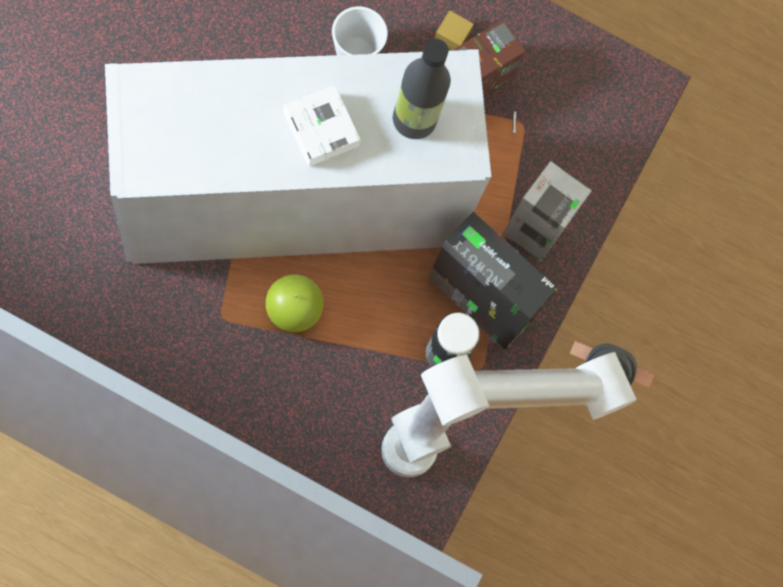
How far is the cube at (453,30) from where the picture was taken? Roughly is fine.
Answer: approx. 2.5m
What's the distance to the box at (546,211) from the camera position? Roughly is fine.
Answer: approx. 2.3m
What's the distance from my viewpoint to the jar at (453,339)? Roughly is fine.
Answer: approx. 2.2m
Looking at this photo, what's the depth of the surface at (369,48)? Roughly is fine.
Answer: approx. 2.5m
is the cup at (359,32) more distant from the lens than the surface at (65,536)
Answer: no
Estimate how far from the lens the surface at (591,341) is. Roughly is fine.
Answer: approx. 3.2m
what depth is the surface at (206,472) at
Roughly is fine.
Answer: approx. 2.0m
